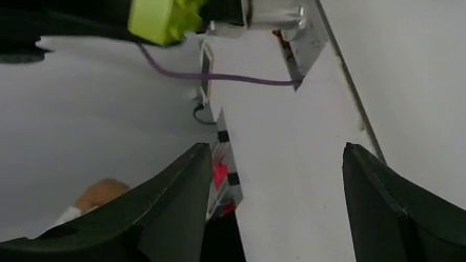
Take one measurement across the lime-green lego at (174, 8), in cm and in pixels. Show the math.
True size ≈ 3.3 cm
Endpoints: (130, 7), (199, 10)
Size in pixels = sqrt((199 - 130)^2 + (10 - 7)^2) = 69 px
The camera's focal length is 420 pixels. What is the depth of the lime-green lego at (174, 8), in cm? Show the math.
Distance = focal length * true size / size in pixels = 420 * 3.3 / 69 = 20.1 cm
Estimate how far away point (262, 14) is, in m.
0.565
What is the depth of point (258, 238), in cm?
85.7
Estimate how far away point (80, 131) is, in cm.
137.1
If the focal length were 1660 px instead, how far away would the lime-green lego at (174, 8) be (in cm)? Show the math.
Distance = focal length * true size / size in pixels = 1660 * 3.3 / 69 = 79.4 cm
